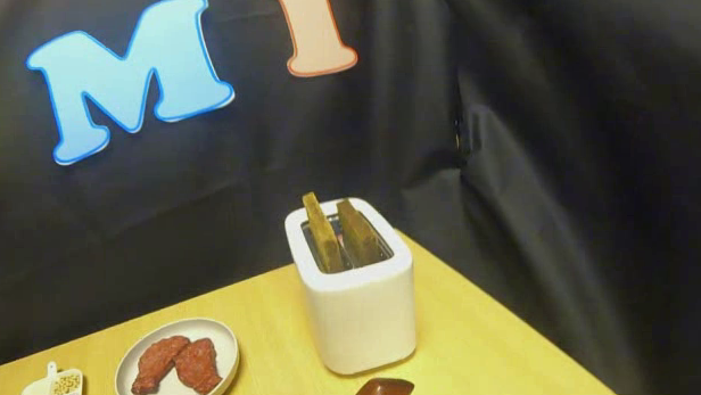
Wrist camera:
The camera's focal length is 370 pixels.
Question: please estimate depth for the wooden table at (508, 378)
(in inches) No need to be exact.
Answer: ~14in

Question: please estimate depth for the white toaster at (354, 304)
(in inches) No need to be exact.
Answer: ~14in

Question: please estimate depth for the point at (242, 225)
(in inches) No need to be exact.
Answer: ~29in

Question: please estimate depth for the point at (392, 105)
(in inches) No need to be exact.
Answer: ~34in

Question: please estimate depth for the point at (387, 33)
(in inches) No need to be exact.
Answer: ~32in

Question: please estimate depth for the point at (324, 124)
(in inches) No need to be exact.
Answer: ~31in

